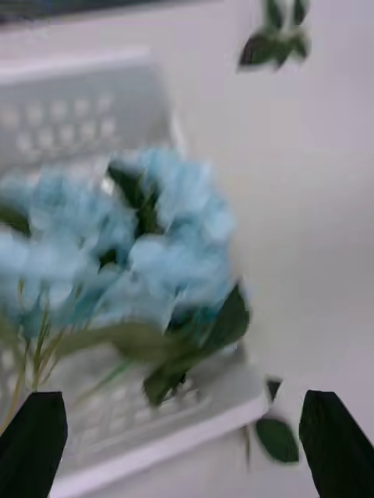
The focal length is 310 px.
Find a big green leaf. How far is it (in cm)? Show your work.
Pixel: (278, 440)
Endpoints: (268, 418), (286, 462)
Apparent size = √((286 - 268)² + (462 - 418)²) = 48 px
Real size ≈ 5.6 cm
Depth = focal length × real size / apparent size = 310 × 5.6 / 48 = 36.2 cm
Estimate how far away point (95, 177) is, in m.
0.389
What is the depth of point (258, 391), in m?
0.258
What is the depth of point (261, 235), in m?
0.409
